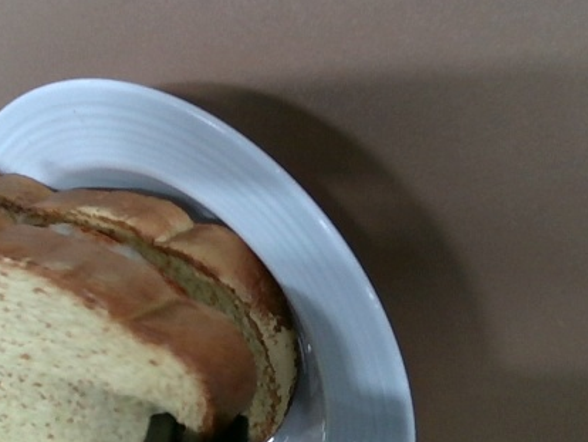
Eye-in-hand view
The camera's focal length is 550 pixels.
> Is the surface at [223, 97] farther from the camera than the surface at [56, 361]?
yep
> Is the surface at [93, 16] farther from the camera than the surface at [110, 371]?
yep
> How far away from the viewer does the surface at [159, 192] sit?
18.6cm
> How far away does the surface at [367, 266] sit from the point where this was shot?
18.8cm
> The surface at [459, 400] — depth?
18.9cm
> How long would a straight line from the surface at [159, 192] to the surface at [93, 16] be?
7.8cm
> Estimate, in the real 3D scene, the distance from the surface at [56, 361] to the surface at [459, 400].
13.1cm
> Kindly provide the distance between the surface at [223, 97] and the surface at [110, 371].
10.0cm
